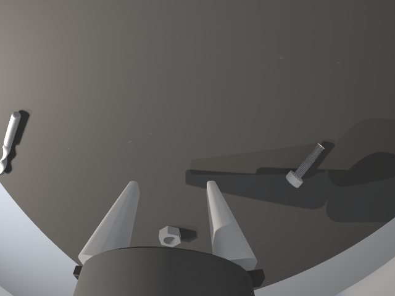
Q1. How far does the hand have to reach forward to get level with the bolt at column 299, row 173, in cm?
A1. Looks like 1.8 cm.

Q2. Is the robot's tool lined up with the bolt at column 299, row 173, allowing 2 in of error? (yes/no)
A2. no

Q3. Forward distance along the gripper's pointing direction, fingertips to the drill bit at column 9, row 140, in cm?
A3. 1.2 cm ahead.

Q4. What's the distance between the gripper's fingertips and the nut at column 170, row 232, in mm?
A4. The fingertips are 67 mm from the nut at column 170, row 232.

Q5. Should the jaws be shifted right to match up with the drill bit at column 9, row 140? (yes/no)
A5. no

